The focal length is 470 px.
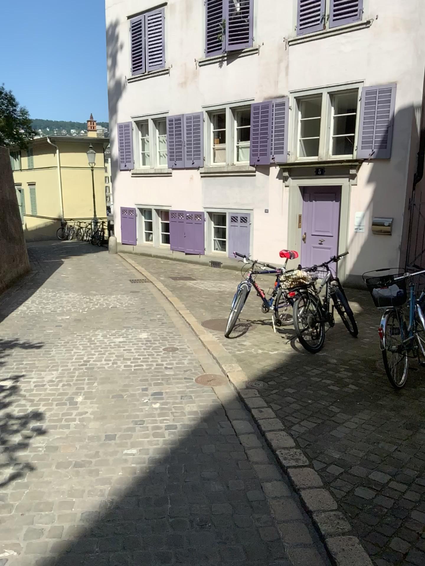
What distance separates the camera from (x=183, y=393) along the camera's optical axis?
3.91 meters

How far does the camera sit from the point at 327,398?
12.5 feet

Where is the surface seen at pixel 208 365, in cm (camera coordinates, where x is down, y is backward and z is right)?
(80, -456, -5)

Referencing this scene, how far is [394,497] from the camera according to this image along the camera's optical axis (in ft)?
8.18

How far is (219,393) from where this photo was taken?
390 centimetres

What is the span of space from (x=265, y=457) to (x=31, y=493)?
1352 mm

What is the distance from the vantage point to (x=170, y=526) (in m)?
2.28

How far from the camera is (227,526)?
7.50ft

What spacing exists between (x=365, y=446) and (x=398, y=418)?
0.58 metres

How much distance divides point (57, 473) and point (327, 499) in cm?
150

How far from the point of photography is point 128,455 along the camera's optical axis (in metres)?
2.93

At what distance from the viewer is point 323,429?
10.7ft

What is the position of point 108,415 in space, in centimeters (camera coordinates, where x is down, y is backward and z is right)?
(99, -349, -77)

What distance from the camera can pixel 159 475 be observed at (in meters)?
2.72

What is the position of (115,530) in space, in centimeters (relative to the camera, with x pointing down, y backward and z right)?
(118, -223, -46)
